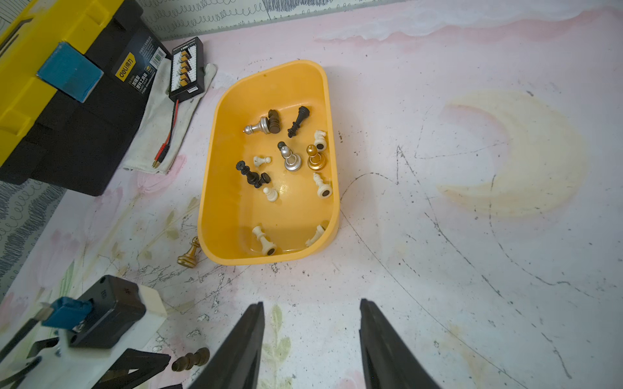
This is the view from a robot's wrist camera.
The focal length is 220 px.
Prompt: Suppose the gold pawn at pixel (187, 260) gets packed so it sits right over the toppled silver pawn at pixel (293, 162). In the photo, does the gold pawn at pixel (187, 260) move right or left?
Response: right

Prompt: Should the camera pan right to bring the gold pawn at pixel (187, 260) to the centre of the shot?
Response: no

